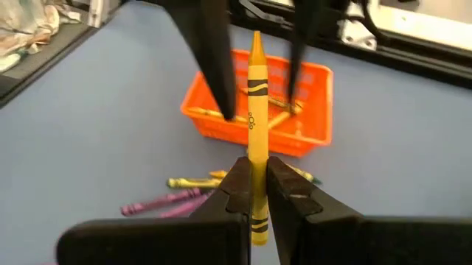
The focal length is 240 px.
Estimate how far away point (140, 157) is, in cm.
27.9
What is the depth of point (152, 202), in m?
0.244
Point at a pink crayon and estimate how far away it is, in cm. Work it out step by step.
Pixel: (131, 209)
Edge pixels: (121, 212), (202, 190)
Apparent size = sqrt((202 - 121)**2 + (212 - 190)**2) = 84 px
Real size ~ 8.3 cm
Distance from the camera = focal length * real size / apparent size = 240 * 8.3 / 84 = 23.7 cm
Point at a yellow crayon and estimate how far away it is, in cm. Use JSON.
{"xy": [258, 85], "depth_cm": 9.6}
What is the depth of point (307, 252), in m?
0.061
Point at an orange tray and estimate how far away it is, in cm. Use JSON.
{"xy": [315, 79], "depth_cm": 29.9}
